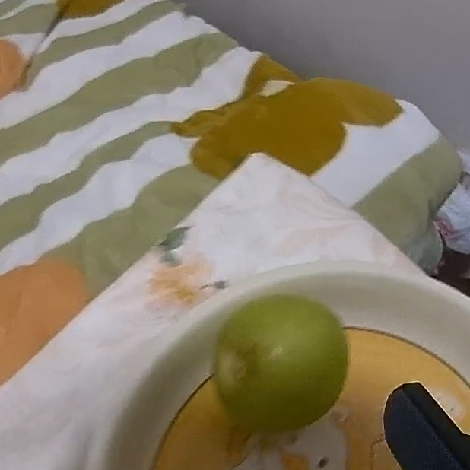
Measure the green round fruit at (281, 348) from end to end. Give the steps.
Actual size ~ 4.8 cm
Opposite edges: (281, 294), (281, 430)
Apparent size = 430 - 294 = 136 px
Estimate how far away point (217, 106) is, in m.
0.580
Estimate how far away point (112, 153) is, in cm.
51.2
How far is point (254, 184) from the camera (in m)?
0.252
